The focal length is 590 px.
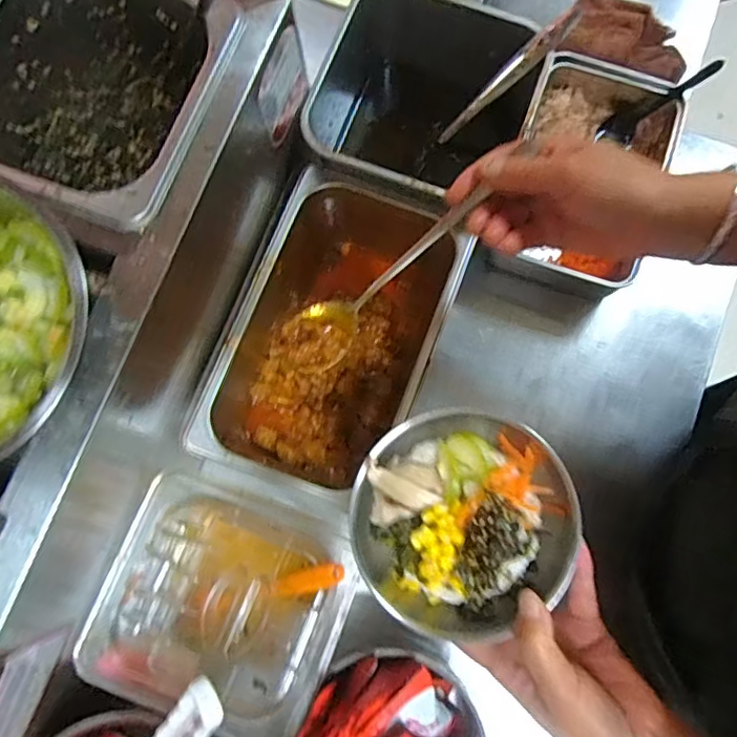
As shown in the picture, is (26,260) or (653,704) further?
(26,260)

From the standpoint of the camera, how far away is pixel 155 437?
47.7 centimetres

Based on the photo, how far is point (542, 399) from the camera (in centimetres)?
54.6

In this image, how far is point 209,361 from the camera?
0.497 meters

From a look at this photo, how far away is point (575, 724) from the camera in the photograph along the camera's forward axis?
12.22 inches

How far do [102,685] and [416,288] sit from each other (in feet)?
1.323

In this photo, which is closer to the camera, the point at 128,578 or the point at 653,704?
the point at 653,704

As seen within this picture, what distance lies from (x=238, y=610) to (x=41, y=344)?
8.90 inches

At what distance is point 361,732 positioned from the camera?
42.1 cm

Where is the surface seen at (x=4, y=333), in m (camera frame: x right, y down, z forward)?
(-0.217, -0.021, 0.368)

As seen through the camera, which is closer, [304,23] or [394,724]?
[394,724]

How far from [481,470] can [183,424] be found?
0.252 meters

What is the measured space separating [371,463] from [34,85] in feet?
1.187

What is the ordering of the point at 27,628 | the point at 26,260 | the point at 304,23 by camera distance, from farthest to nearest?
the point at 304,23
the point at 27,628
the point at 26,260

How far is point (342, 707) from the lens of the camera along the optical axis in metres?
0.421

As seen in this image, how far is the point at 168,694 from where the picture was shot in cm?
42.2

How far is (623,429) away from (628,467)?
3.6 centimetres

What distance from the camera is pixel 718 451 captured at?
1.387ft

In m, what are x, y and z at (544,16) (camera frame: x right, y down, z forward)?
(0.211, -0.419, 0.686)

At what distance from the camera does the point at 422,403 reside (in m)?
0.547

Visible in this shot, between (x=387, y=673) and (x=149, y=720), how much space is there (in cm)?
16.8

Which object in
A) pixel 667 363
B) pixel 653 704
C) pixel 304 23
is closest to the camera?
pixel 653 704

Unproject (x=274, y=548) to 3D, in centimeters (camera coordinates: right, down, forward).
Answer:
(-7.0, 13.7, 44.9)
